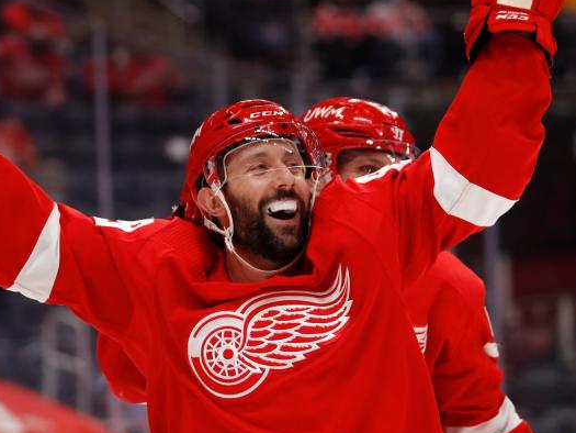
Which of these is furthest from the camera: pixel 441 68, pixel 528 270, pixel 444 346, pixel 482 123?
pixel 441 68

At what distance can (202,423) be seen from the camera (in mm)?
4112

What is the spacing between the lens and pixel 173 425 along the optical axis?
4.20m

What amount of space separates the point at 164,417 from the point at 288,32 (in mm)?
11936

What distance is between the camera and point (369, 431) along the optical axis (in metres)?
4.08

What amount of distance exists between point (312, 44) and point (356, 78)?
33cm

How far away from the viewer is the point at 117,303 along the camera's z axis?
4437 mm

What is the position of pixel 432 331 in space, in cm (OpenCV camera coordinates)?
(26, 21, 529)

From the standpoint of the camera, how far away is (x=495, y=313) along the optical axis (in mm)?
12566

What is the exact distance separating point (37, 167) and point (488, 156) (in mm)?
6422

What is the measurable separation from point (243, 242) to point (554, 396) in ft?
28.8

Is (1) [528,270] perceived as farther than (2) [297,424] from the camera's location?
Yes

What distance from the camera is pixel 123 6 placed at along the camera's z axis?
55.1 ft

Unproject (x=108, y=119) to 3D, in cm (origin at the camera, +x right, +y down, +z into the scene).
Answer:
(-69, -37, 1132)

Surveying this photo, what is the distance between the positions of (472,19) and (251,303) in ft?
1.66

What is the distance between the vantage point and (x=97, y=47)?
36.7 feet

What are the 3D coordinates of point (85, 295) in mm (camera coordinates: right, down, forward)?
(-303, 117, 4402)

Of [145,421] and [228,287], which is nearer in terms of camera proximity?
[228,287]

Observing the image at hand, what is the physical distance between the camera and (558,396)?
13.0 metres

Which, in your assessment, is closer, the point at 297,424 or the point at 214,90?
the point at 297,424

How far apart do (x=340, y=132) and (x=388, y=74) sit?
1058cm

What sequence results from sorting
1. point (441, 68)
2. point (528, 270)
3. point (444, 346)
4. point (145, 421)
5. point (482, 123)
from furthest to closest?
point (441, 68)
point (528, 270)
point (145, 421)
point (444, 346)
point (482, 123)

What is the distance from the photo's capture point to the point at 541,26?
161 inches
